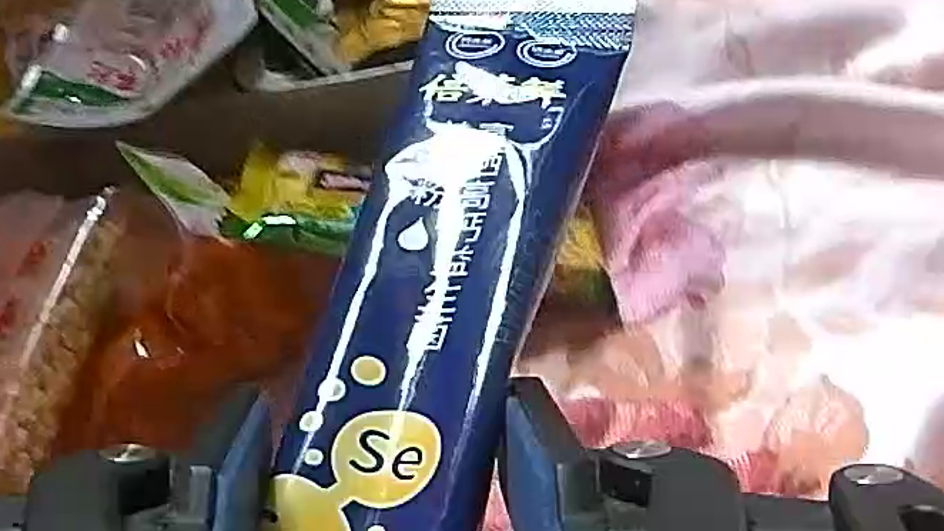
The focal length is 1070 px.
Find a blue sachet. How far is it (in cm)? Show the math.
Location: (445, 297)
Opposite edges: (327, 304), (515, 359)
Apparent span = sqrt((515 - 327)^2 + (359 - 304)^2) = 196 px
Physical span ≈ 2.7 cm
Depth = focal length * physical span / apparent span = 1070 * 2.7 / 196 = 14.7 cm
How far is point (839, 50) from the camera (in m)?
0.34
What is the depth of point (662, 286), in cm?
29.2
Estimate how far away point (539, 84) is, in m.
0.17
